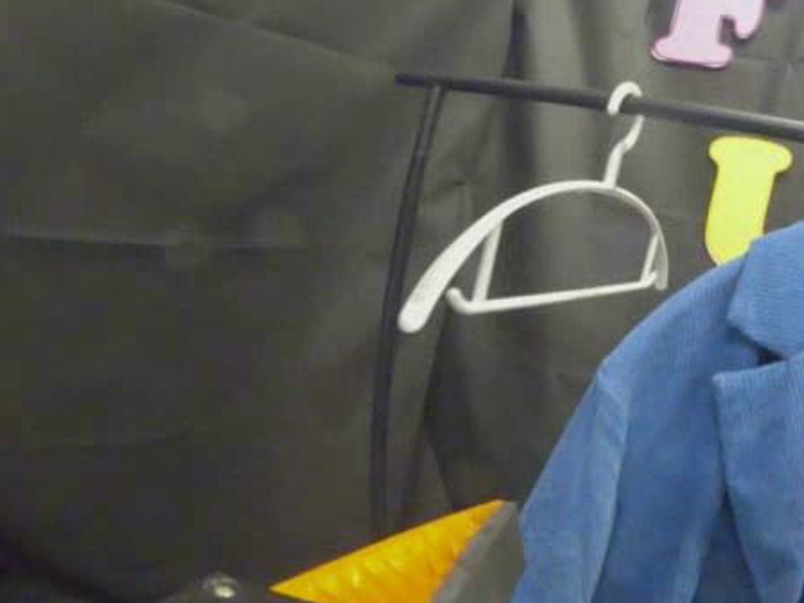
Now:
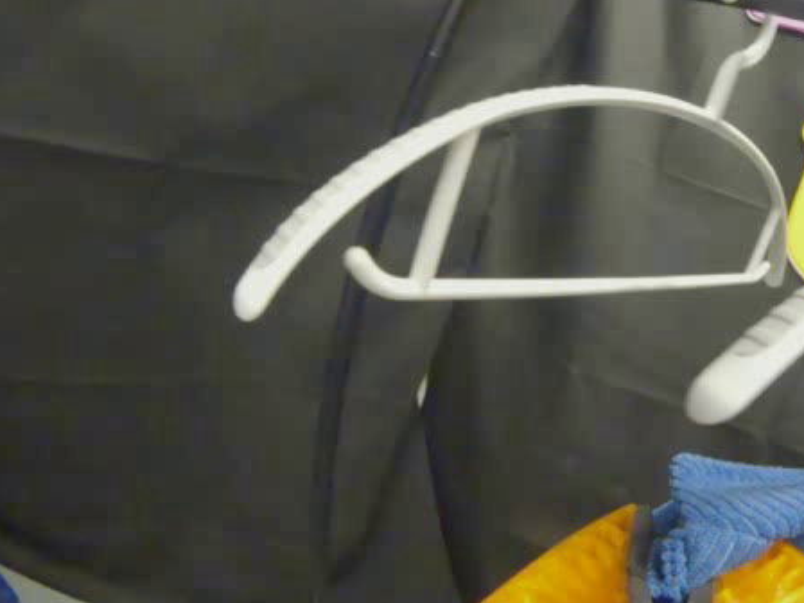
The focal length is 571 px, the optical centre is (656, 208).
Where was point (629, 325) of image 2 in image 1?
[584, 328]
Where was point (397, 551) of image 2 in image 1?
hidden
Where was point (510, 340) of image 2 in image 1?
[489, 351]
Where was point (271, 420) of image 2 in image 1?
[305, 448]
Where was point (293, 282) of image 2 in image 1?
[307, 327]
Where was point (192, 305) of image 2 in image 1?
[221, 363]
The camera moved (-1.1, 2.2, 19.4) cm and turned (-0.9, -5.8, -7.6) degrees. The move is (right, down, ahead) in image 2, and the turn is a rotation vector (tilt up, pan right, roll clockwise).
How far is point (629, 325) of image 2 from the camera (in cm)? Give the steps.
Match in image 1: (584, 328)
Lens distortion: too large to triangulate
Depth by eye ~ 84.2 cm
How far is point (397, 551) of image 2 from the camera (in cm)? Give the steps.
Match in image 1: hidden, so can't triangulate
Depth by eye ~ 79.7 cm
